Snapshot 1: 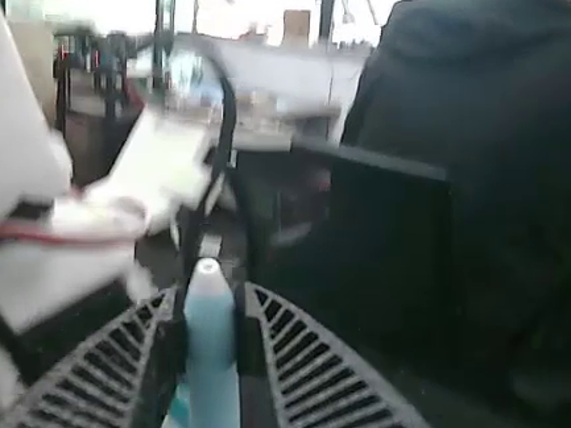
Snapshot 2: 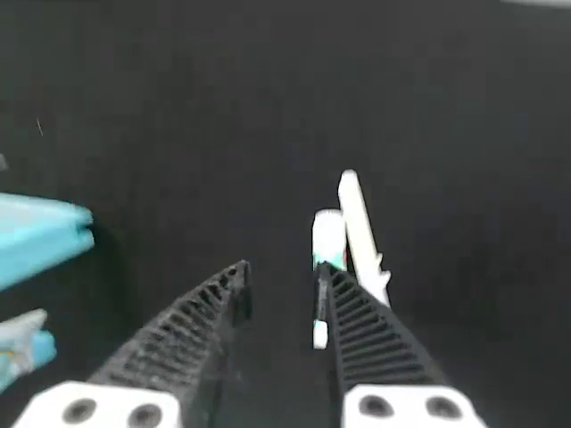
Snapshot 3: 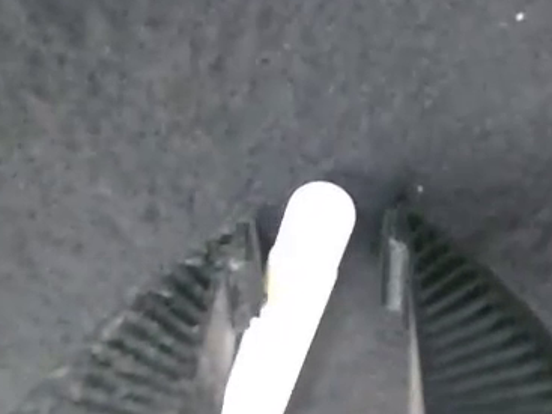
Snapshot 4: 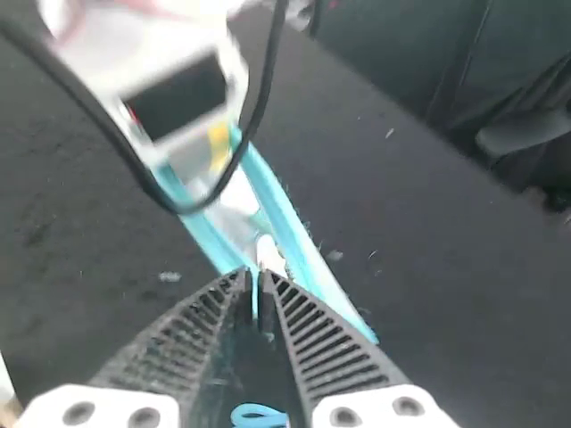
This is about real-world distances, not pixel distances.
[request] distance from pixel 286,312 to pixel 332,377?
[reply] Roughly 3 centimeters in a straight line.
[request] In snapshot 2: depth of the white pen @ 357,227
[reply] The camera is 28 centimeters from the white pen @ 357,227.
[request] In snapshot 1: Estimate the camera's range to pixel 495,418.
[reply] It's about 47 centimeters away.
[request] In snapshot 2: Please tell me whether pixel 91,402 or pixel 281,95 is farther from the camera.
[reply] My answer is pixel 281,95.
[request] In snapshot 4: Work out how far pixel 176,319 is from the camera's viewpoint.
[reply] About 10 centimeters from the camera.
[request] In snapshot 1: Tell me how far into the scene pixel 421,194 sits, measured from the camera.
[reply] 65 centimeters or so.
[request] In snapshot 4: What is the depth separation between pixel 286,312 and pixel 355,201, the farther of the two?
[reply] It's 28 centimeters farther away.
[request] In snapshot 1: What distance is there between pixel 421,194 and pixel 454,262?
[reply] Around 8 centimeters, point to point.
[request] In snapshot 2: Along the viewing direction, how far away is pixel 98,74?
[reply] The camera is 33 centimeters from pixel 98,74.
